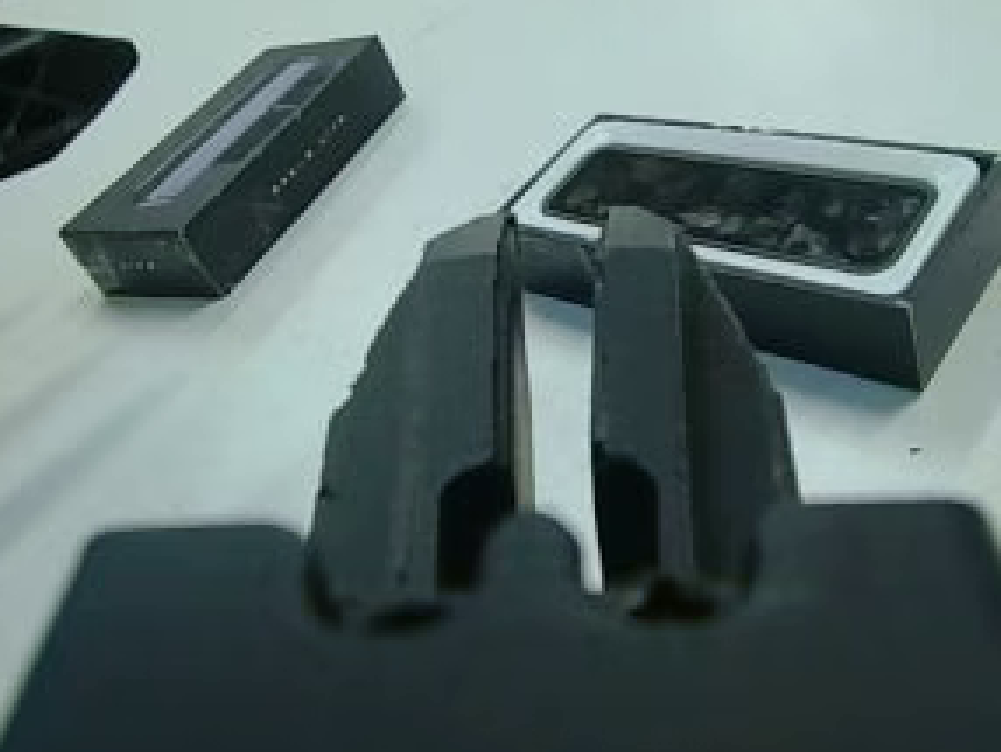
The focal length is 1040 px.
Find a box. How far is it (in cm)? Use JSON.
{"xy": [194, 215], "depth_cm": 29.5}
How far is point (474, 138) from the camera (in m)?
0.331
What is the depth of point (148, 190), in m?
0.318
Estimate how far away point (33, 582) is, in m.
0.230
